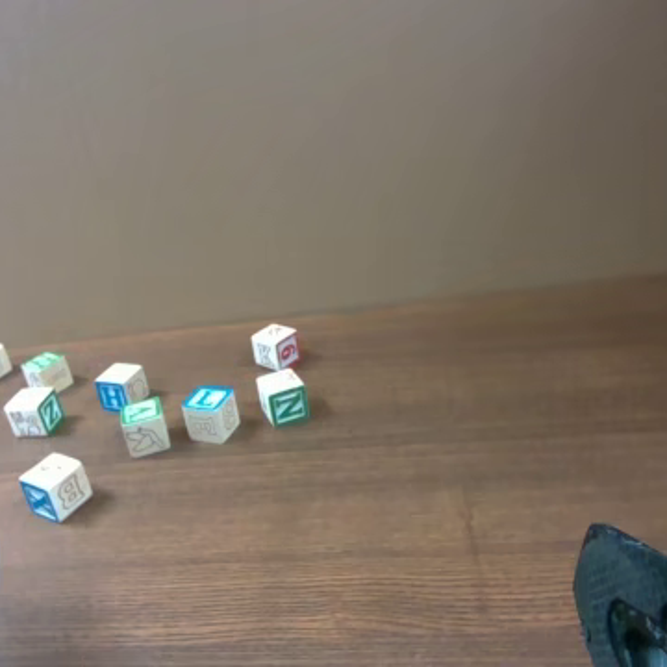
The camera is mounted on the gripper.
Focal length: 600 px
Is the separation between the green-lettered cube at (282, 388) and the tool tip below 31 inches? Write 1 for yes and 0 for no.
1

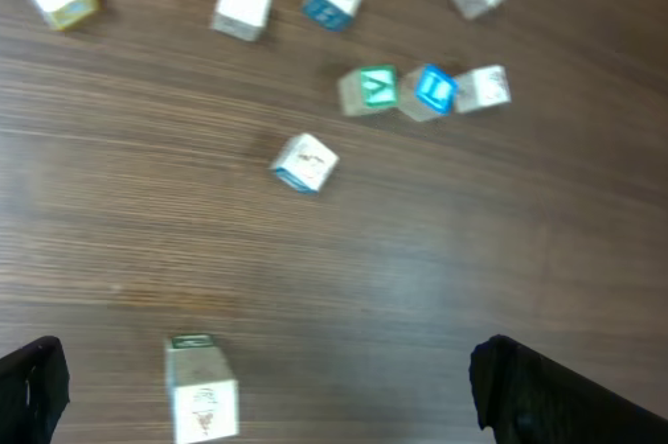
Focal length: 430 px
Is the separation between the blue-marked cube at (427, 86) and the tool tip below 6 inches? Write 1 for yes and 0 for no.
0

